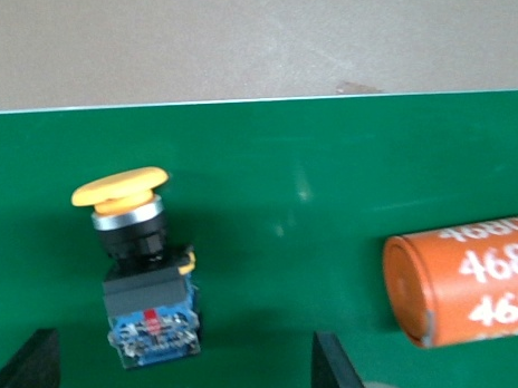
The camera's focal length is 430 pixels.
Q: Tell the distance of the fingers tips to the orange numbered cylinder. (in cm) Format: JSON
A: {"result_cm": 11.5}
